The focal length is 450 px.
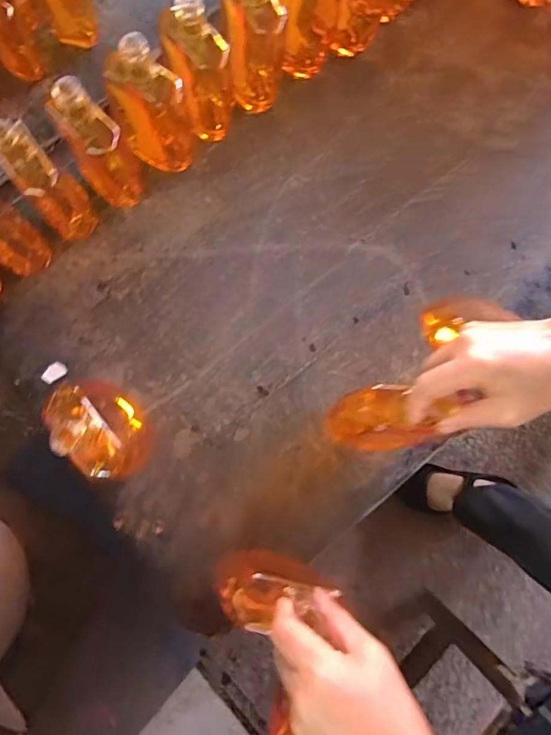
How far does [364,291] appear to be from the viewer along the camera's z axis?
0.596 m

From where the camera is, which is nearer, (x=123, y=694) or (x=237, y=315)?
(x=237, y=315)

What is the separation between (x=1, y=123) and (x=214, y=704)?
922 mm

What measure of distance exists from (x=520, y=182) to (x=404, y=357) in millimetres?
303

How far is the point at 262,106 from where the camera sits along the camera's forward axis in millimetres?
570

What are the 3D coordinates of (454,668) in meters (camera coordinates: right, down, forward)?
(0.301, 0.506, 0.906)

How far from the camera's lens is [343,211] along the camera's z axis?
597 millimetres

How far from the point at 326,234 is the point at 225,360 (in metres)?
0.215

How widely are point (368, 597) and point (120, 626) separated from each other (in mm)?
447

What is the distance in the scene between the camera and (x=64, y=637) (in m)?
0.828

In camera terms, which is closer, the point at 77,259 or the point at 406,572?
the point at 77,259

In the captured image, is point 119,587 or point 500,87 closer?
point 500,87

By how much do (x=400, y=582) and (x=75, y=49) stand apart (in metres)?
1.191

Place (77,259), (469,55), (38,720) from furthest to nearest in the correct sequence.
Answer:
(38,720), (469,55), (77,259)

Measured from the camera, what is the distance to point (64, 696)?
812 millimetres

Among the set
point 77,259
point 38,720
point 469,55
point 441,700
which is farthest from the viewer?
point 441,700

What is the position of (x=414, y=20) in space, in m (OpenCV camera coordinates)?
(0.207, -0.521, 0.619)

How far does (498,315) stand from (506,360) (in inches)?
8.97

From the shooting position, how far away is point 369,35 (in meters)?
0.599

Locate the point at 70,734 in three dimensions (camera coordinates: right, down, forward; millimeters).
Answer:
(-345, 589, 803)

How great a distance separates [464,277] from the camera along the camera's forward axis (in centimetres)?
60.9

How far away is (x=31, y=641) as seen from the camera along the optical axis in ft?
2.647

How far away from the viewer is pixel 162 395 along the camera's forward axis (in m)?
0.555
